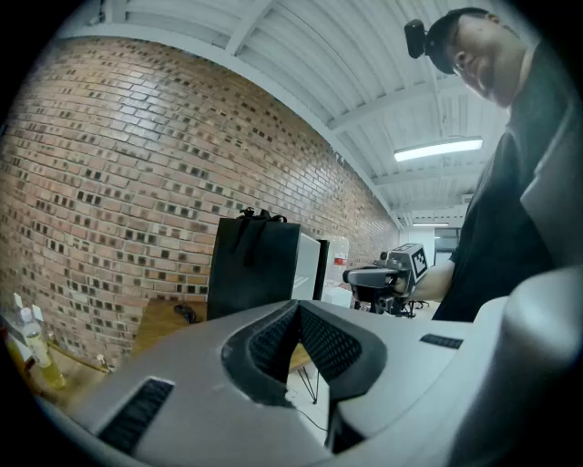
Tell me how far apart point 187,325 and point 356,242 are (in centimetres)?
207.1

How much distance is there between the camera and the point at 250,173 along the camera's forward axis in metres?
0.906

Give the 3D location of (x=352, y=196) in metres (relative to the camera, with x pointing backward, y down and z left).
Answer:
(-1.831, -0.507, -0.834)

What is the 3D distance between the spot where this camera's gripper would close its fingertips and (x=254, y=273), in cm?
35.3

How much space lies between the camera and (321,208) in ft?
4.559

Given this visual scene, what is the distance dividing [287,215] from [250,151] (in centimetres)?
56.6

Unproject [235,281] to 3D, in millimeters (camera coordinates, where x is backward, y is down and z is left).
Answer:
(-448, 174, 204)

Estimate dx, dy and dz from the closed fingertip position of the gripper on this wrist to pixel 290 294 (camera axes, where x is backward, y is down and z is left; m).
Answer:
(-0.269, 0.127, 0.017)

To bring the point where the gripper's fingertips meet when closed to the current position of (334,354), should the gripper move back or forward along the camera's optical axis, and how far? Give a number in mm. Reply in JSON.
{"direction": "back", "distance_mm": 47}

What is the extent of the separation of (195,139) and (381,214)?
3335 millimetres

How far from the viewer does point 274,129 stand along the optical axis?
1002mm

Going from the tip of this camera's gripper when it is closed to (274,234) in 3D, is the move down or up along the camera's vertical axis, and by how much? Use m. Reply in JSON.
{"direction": "up", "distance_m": 0.045}

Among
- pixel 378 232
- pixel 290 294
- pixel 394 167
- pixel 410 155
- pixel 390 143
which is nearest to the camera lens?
pixel 290 294

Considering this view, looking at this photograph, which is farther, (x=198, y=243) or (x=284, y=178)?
(x=284, y=178)

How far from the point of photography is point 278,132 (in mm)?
1028

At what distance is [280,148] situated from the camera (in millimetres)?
1050

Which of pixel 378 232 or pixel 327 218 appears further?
pixel 378 232

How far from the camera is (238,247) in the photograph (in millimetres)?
463

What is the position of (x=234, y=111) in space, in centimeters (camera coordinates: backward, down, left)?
(-77.5, -89.3, 43.5)

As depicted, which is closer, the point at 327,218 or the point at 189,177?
the point at 189,177

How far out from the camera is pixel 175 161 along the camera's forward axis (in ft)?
1.951

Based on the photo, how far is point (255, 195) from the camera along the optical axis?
0.936 meters

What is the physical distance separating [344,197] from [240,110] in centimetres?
146.6

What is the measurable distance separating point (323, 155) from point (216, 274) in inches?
60.35

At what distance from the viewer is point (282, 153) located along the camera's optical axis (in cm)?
106.8

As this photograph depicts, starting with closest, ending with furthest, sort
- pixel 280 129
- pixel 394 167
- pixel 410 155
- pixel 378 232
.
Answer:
pixel 280 129 → pixel 410 155 → pixel 394 167 → pixel 378 232

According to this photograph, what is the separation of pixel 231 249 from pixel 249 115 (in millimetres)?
1048
